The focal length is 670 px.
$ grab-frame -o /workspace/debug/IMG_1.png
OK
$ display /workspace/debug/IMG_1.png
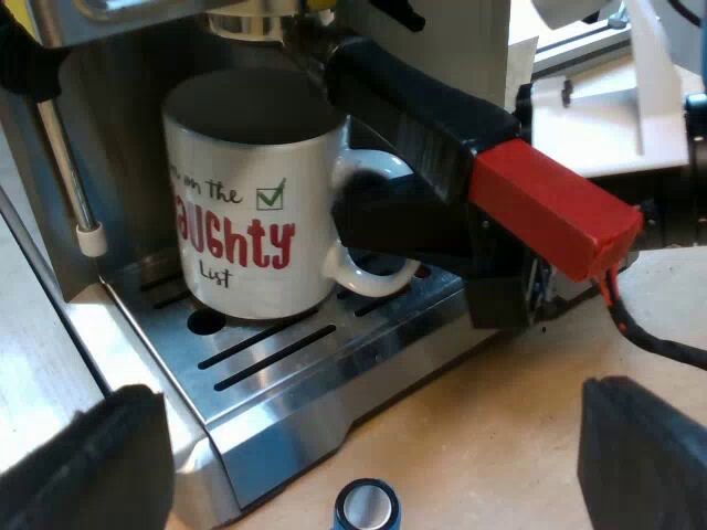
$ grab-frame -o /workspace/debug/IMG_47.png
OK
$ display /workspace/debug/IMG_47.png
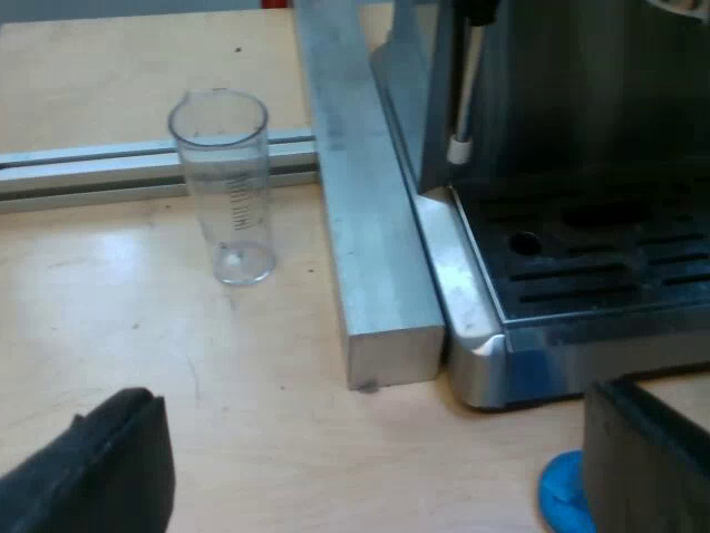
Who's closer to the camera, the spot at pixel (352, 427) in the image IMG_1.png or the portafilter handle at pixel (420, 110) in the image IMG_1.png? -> The portafilter handle at pixel (420, 110) in the image IMG_1.png
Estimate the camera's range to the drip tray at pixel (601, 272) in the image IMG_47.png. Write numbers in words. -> Thirty-seven centimetres
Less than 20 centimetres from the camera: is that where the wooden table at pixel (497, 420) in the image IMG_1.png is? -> No
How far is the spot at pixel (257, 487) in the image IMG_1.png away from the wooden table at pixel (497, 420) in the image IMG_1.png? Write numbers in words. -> Thirteen centimetres
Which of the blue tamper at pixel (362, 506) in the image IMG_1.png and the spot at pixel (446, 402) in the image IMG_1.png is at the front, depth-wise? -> The blue tamper at pixel (362, 506) in the image IMG_1.png
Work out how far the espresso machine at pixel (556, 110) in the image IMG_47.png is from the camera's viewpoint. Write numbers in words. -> Thirty-nine centimetres
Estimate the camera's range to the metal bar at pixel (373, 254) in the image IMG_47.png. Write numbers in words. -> Thirty-eight centimetres
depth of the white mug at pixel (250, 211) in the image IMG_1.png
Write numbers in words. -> Twenty-eight centimetres
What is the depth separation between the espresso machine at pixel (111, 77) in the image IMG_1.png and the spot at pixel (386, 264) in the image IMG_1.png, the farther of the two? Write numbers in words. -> Six centimetres
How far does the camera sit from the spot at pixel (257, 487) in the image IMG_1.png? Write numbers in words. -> Thirty centimetres
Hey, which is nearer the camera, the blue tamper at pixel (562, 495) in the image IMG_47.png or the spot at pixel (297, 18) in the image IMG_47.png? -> The blue tamper at pixel (562, 495) in the image IMG_47.png
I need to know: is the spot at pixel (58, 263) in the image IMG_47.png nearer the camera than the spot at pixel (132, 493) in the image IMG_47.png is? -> No
